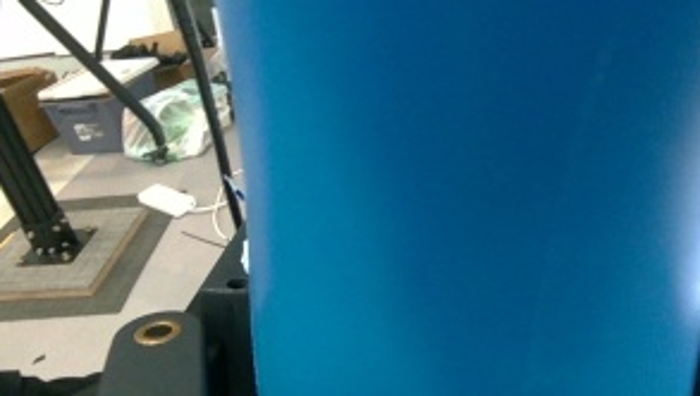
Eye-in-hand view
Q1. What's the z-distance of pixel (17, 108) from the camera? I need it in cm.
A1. 239.0 cm.

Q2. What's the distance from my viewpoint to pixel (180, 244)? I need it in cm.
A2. 165.6 cm.

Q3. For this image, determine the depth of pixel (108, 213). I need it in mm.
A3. 1850 mm.

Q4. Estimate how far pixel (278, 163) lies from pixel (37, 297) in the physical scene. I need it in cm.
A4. 172.8 cm.

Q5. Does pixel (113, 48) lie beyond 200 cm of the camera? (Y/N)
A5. Y.

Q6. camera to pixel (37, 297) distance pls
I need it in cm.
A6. 150.8 cm.

